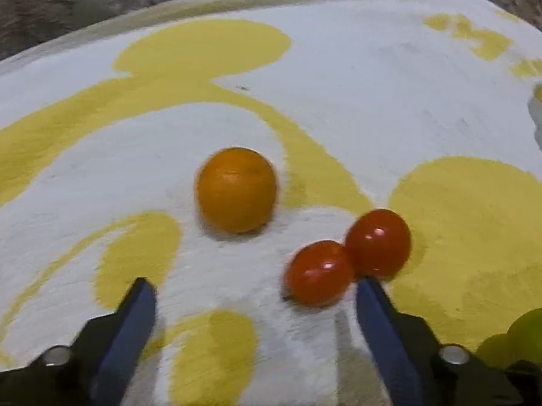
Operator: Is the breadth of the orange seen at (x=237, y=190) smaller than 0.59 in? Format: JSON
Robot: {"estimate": false}
